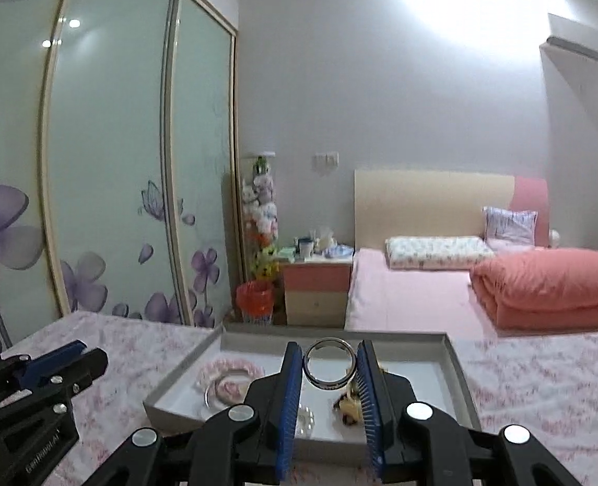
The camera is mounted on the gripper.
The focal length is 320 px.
measured depth of the spot at column 172, row 336 (millimetres):
498
real distance the spot at column 541, row 226 to the spot at column 172, row 336 (millimetres):
2411
depth reading for the spot at column 368, row 187 (millimetres):
2153
farther from viewpoint the spot at column 410, row 345 vs the spot at column 541, row 226:
spot at column 541, row 226
depth at the spot at column 512, row 117 (millimetres):
1877
the spot at column 356, row 415 depth (from camera) (millimetres):
276
